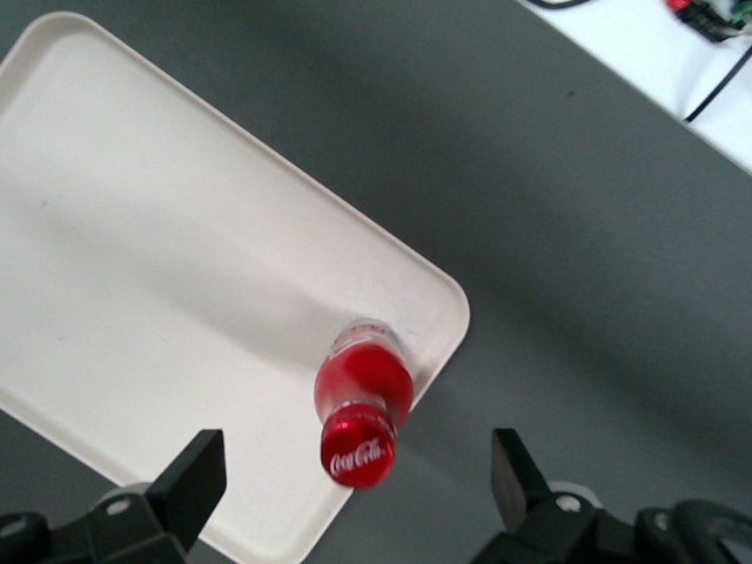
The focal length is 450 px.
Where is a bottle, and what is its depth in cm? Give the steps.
Pixel: (364, 382)
Edges: (315, 388), (407, 417)
Apparent size = √((407 − 315)² + (417 − 388)²) = 96 px
Real size ≈ 4.8 cm
Depth = focal length × real size / apparent size = 450 × 4.8 / 96 = 22.5 cm
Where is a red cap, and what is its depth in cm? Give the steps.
Pixel: (358, 437)
Edges: (358, 403), (358, 488)
Apparent size = 488 − 403 = 85 px
Real size ≈ 3.1 cm
Depth = focal length × real size / apparent size = 450 × 3.1 / 85 = 16.4 cm
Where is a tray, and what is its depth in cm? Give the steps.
Pixel: (183, 275)
Edges: (58, 445), (269, 149)
Apparent size = √((269 − 58)² + (445 − 149)²) = 364 px
Real size ≈ 27.3 cm
Depth = focal length × real size / apparent size = 450 × 27.3 / 364 = 33.8 cm
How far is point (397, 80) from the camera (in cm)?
33.9
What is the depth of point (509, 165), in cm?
34.6
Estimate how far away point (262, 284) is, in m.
0.339
